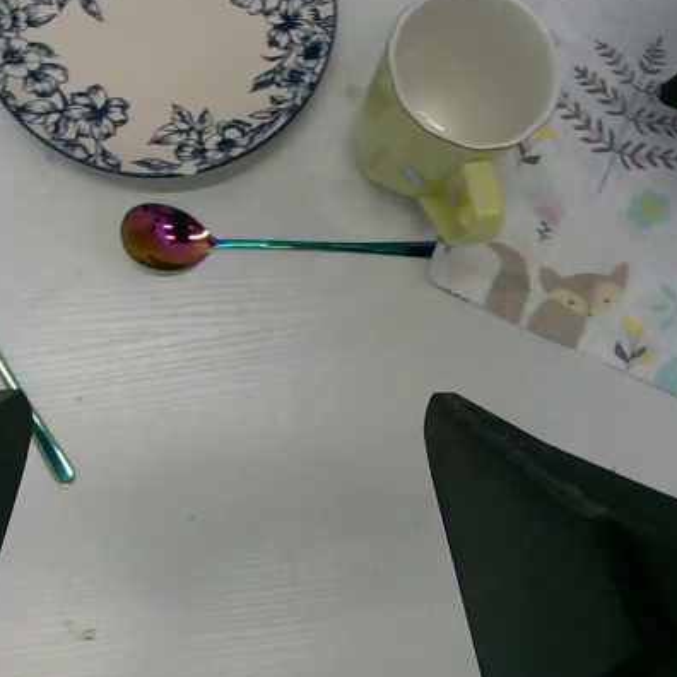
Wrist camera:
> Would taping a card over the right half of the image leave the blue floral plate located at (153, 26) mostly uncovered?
yes
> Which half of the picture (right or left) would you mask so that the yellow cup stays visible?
left
